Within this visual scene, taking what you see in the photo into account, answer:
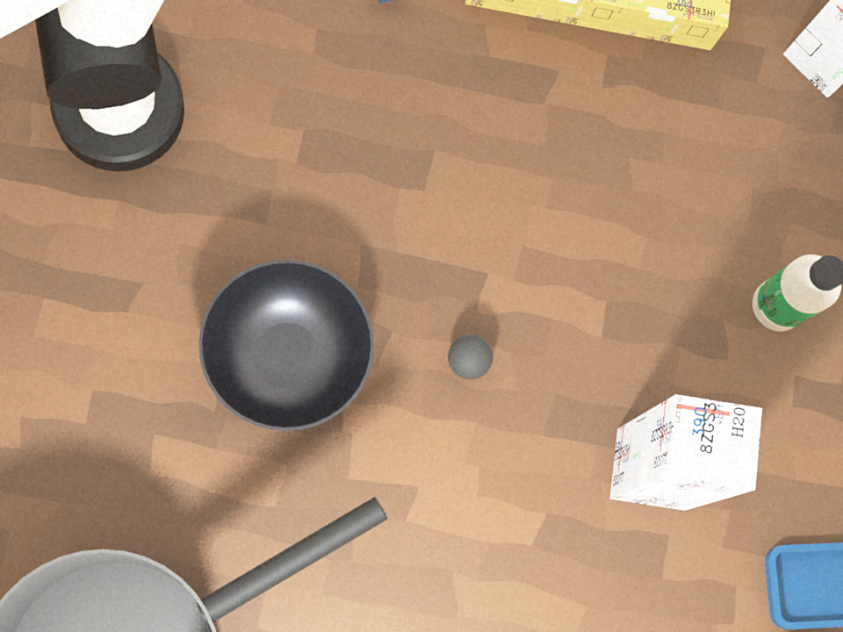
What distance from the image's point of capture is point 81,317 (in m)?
1.313

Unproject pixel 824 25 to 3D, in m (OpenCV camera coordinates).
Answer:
(0.391, -0.282, 1.355)

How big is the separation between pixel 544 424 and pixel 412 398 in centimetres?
12.9

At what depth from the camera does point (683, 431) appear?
113.7cm

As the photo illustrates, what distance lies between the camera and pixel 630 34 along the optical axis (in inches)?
56.31

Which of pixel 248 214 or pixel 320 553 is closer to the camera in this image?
pixel 320 553

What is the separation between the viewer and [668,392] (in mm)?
1354

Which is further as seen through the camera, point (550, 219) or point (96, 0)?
point (550, 219)

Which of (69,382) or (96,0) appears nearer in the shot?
(96,0)

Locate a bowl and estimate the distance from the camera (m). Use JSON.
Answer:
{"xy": [286, 345], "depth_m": 1.322}

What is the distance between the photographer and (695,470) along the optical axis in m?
1.131

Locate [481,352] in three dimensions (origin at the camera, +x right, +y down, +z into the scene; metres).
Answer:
(0.056, 0.034, 1.301)

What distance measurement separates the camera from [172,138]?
133.9cm

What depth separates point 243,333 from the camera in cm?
131.7

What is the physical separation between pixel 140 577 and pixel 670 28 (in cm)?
74.1

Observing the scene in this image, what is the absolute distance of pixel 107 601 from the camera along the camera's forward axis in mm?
1255

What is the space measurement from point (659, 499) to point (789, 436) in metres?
0.170

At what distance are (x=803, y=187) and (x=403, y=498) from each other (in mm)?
515

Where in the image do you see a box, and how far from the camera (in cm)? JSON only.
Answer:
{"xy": [687, 453], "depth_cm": 113.3}
